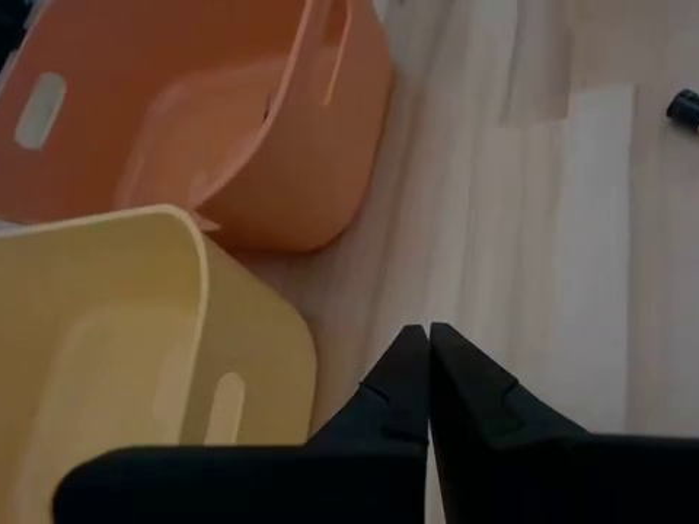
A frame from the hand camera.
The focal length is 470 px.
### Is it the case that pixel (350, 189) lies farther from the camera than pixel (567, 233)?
yes

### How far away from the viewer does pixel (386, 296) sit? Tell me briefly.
Pixel (386, 296) has a depth from the camera of 7.6 inches.

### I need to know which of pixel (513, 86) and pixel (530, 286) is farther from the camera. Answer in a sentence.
Measured from the camera, the farther of pixel (513, 86) and pixel (530, 286) is pixel (513, 86).

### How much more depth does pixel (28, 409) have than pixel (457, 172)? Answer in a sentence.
The offset in depth of pixel (28, 409) relative to pixel (457, 172) is 2.8 inches.

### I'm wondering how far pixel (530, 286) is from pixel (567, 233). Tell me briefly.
distance from pixel (567, 233) to pixel (530, 286) is roughly 0.9 inches

